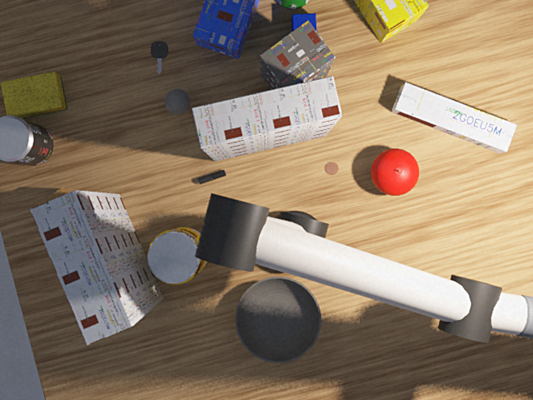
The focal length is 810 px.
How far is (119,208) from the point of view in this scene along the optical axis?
121.8 centimetres

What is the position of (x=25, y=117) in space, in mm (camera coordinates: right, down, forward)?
(-379, -129, 1270)

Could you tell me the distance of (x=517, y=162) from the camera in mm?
1273

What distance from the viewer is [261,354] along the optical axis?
124.4cm

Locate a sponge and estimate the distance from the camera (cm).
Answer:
(34, 95), 123.7 cm

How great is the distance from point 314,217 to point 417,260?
0.591 ft

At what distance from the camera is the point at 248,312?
49.58 inches

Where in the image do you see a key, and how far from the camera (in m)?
(159, 52), 1.271 m

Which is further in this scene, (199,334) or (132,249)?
(199,334)

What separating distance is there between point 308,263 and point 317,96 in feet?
0.669

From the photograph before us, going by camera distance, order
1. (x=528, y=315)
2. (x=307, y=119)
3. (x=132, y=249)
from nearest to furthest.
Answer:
(x=307, y=119) < (x=528, y=315) < (x=132, y=249)

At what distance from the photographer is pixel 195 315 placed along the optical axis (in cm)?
127.0

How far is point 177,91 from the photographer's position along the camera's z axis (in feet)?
4.068

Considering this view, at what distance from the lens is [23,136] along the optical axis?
115.1 centimetres

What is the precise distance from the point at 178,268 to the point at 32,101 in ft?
1.180

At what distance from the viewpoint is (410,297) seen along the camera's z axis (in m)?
1.026

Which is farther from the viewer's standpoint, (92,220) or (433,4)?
(433,4)

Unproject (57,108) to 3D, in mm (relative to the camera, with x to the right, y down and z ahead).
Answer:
(-321, -140, 1245)

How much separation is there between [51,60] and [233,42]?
298 mm
